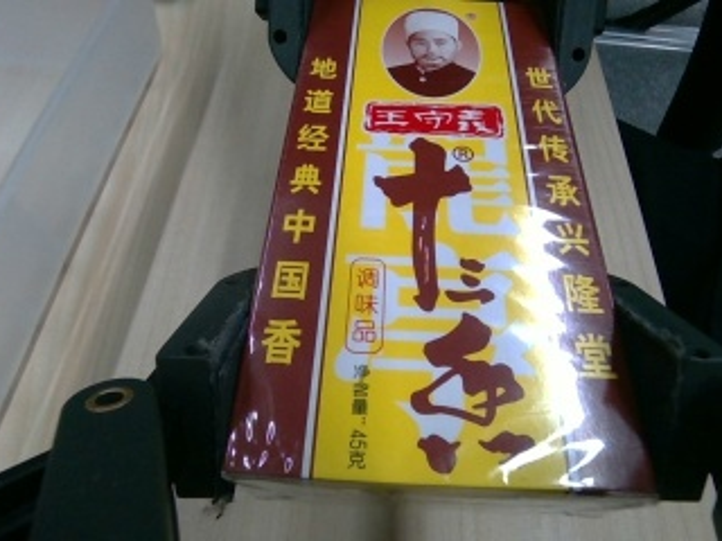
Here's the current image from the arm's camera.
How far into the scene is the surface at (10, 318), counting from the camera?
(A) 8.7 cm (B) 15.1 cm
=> (B)
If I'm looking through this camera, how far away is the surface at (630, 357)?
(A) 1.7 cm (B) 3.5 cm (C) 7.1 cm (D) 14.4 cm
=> (C)
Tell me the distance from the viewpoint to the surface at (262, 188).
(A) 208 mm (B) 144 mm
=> (A)
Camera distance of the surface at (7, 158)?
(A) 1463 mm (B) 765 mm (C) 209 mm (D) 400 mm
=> (C)
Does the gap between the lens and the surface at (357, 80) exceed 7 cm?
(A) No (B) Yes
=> (B)
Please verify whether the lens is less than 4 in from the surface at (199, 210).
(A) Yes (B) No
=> (B)
